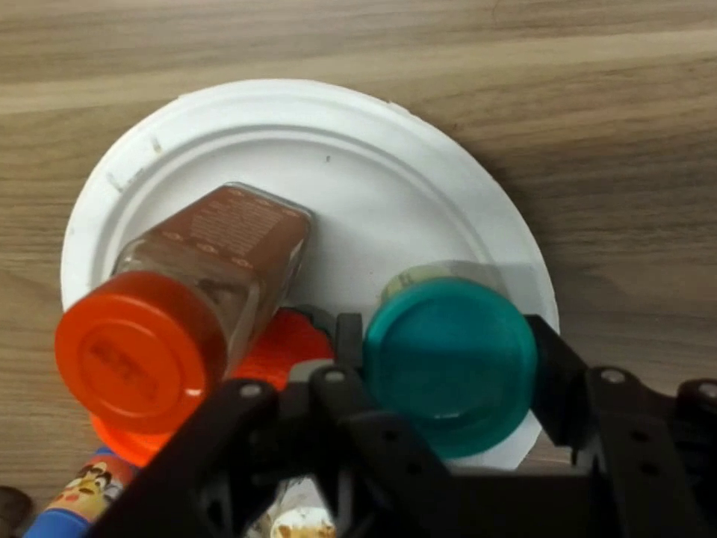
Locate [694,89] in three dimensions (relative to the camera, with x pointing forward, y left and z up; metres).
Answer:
(0.189, -0.113, 0.060)

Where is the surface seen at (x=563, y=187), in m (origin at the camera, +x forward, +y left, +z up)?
(0.208, -0.077, 0.031)

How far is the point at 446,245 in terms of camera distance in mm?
220

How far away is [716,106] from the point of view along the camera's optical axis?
0.621ft

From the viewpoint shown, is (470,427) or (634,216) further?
(634,216)

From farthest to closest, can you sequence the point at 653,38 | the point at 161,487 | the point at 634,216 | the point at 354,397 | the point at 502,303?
the point at 634,216
the point at 653,38
the point at 502,303
the point at 354,397
the point at 161,487

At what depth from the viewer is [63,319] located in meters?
0.139

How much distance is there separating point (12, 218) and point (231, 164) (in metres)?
0.121

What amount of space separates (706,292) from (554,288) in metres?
0.054

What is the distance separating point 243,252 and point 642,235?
5.83 inches

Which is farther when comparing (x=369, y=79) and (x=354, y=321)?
(x=369, y=79)

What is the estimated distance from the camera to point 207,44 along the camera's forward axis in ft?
0.693

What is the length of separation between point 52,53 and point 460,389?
210 mm

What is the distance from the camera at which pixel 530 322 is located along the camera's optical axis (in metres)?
0.159

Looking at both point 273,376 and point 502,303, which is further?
point 273,376

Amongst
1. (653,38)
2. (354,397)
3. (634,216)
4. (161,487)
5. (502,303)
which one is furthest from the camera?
(634,216)

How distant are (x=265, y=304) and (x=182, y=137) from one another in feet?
0.259

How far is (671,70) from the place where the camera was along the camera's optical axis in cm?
18.8

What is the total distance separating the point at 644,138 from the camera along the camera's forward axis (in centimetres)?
19.7

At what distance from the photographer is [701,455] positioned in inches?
4.58

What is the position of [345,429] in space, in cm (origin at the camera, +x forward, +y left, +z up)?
(9.9, 0.2, -2.9)

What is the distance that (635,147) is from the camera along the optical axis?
0.652 feet

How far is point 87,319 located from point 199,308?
0.028m
